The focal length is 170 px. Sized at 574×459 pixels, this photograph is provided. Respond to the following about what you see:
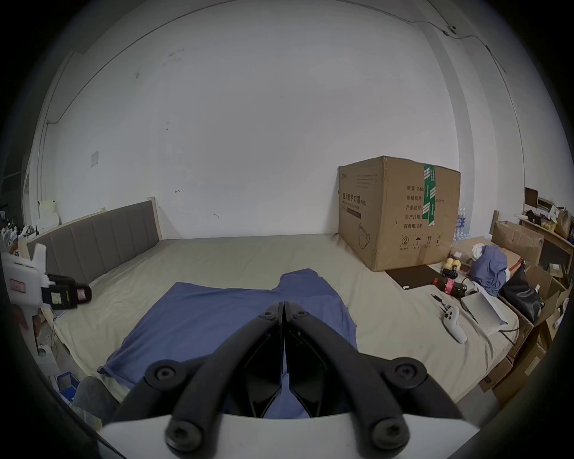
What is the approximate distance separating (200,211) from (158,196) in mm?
435

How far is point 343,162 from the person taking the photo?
111.5cm

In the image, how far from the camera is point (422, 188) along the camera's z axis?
56.6 cm

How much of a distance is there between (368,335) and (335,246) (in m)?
0.66

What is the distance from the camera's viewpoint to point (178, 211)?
1194 millimetres

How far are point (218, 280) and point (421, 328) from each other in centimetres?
74.9

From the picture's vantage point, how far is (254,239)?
3.777 ft

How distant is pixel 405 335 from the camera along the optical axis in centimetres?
32.8

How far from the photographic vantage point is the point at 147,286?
0.56 m

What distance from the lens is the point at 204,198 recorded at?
1175 millimetres

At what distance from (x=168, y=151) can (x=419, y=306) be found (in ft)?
5.84

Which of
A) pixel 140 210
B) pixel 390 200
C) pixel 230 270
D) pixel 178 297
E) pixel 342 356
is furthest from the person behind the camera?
pixel 140 210

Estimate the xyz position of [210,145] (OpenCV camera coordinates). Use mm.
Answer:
(-556, -617, 1068)

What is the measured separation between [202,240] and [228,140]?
75.0 centimetres

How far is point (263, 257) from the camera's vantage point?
0.87 metres

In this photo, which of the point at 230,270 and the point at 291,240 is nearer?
the point at 230,270

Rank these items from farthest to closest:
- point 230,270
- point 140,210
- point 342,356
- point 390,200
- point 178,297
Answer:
point 140,210
point 230,270
point 390,200
point 178,297
point 342,356

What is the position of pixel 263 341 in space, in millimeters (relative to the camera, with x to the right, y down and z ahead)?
(-11, 53, 69)

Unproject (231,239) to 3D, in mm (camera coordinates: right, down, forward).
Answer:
(-398, 66, 1171)

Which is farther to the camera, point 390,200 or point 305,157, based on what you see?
point 305,157

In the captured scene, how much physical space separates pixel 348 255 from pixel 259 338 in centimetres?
86.4

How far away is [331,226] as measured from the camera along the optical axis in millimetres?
1249

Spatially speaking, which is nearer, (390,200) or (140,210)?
(390,200)
